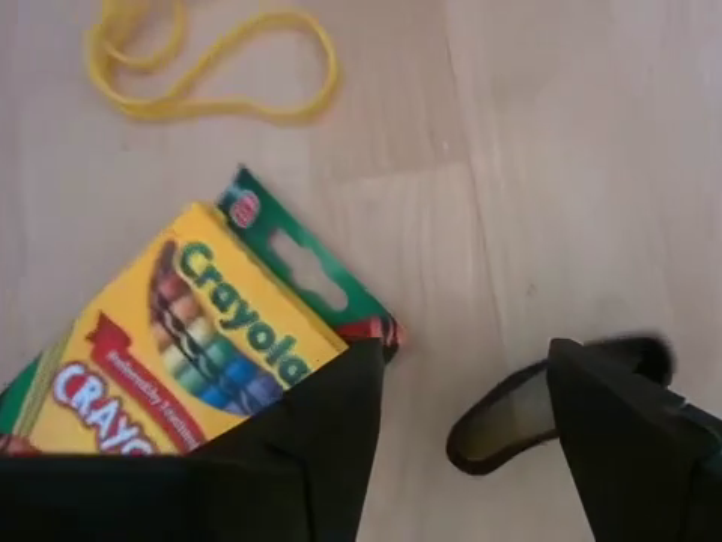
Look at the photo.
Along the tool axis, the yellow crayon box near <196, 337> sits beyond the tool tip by 19 millimeters.
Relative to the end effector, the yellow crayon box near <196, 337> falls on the left.
